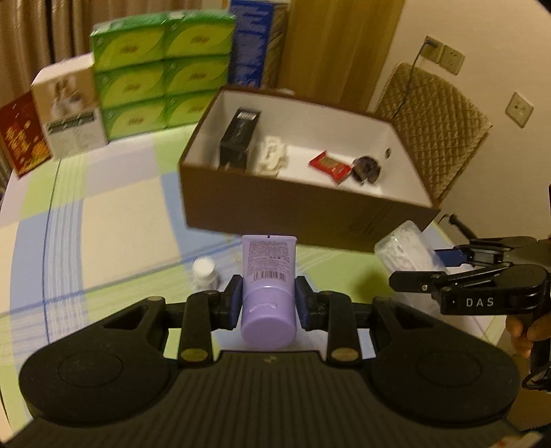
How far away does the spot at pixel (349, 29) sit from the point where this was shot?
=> roughly 64.1 cm
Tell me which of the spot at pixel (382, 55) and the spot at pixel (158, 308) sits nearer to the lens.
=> the spot at pixel (158, 308)
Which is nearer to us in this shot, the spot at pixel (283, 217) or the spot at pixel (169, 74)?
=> the spot at pixel (283, 217)
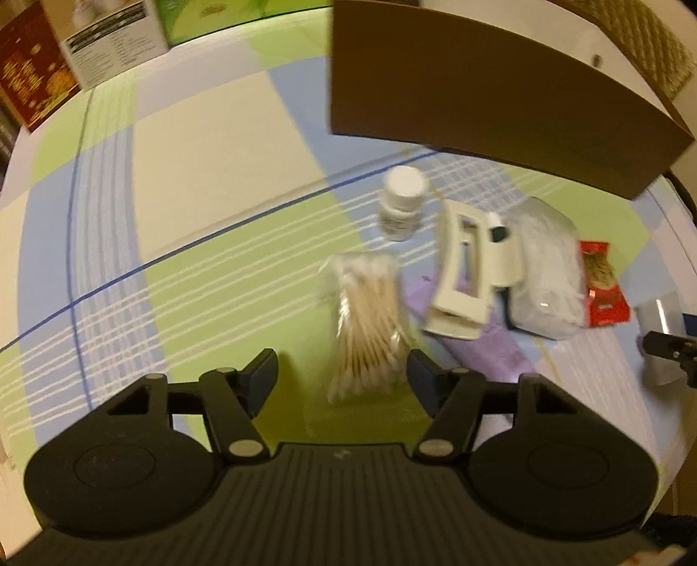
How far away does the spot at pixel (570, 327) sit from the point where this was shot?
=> roughly 16.3 cm
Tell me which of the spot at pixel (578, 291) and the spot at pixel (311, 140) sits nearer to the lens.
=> the spot at pixel (578, 291)
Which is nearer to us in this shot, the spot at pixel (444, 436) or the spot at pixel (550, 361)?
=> the spot at pixel (444, 436)
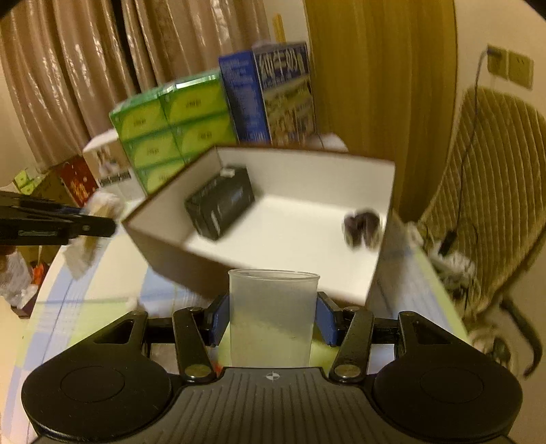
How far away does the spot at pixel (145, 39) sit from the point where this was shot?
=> roughly 94.5 cm
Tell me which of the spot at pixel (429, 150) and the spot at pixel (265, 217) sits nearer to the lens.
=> the spot at pixel (265, 217)
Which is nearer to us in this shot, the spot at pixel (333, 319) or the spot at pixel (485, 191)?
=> the spot at pixel (333, 319)
